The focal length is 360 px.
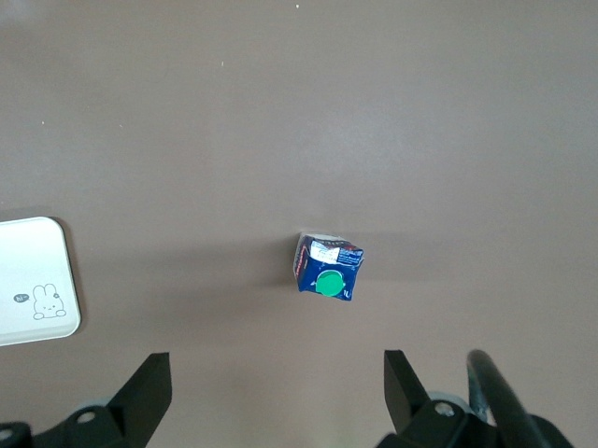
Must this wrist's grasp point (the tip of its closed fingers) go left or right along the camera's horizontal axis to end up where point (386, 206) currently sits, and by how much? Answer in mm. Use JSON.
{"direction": "right", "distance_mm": 160}

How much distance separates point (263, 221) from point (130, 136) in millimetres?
273

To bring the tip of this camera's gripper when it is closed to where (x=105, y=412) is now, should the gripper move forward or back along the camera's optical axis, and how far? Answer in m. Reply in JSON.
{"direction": "back", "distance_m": 0.060}

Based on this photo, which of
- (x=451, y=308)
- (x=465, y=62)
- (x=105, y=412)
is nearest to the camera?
(x=105, y=412)

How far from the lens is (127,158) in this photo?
62.5 cm

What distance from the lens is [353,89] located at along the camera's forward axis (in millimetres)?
612

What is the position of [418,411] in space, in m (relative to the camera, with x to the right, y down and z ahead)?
(0.036, 0.057, 0.111)

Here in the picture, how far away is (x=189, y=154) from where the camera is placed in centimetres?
62.4

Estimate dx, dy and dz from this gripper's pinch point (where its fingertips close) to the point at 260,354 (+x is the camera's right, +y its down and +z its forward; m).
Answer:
(-0.064, 0.177, 0.499)

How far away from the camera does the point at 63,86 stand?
2.008 feet

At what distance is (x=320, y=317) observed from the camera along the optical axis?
0.655 meters

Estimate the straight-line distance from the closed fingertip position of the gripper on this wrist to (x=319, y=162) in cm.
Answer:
49.3

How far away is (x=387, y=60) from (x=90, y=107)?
0.514 meters

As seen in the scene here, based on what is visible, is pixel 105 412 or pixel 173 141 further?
pixel 173 141

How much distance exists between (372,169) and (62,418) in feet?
2.426

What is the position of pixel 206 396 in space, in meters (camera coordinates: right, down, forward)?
(-0.178, 0.320, 0.672)

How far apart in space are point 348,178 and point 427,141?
149mm

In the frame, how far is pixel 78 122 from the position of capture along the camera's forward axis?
618 millimetres

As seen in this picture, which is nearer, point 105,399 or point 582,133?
point 582,133

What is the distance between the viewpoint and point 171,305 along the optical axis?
65.3 centimetres

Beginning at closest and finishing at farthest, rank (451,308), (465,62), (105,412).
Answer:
(105,412) → (465,62) → (451,308)

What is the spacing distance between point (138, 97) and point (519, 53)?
0.651 m

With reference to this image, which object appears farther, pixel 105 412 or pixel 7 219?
pixel 7 219

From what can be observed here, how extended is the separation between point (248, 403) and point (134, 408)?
624 millimetres

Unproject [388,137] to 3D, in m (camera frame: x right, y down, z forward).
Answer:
(0.149, -0.151, 0.620)

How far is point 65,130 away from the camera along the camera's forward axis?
2.033 feet

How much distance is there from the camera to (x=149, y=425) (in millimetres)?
124
